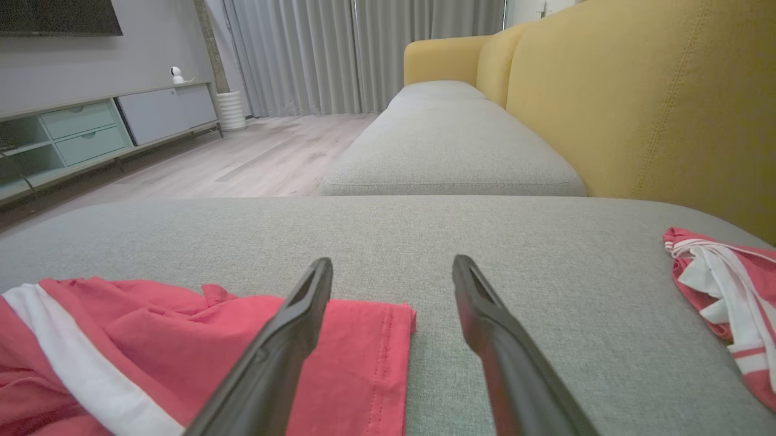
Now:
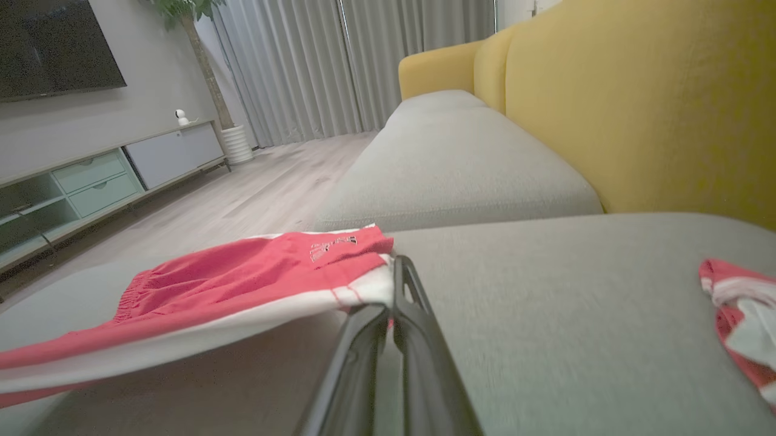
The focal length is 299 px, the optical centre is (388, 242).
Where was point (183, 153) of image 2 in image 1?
[176, 112]
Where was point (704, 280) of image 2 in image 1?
[667, 242]
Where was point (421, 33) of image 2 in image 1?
[429, 22]
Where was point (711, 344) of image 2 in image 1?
[667, 284]
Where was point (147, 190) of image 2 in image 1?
[136, 146]
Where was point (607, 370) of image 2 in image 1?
[585, 293]
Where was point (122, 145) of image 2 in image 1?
[114, 96]
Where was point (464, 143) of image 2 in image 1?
[467, 128]
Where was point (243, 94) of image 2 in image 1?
[241, 59]
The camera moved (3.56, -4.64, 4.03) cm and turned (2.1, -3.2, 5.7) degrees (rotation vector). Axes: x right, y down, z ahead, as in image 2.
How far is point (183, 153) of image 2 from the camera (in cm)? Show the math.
Match in image 1: (176, 112)
Lens distortion: small
With the camera's turn undone = (176, 112) rotated by (-2.1, 3.2, -5.7) degrees = (192, 149)
Shift in x = 192 - 183 = 9 px, too small to triangulate
Depth by eye ~ 232.1 cm
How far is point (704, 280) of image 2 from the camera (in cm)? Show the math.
Match in image 1: (667, 242)
Lens distortion: too large to triangulate
Depth by eye ~ 22.1 cm
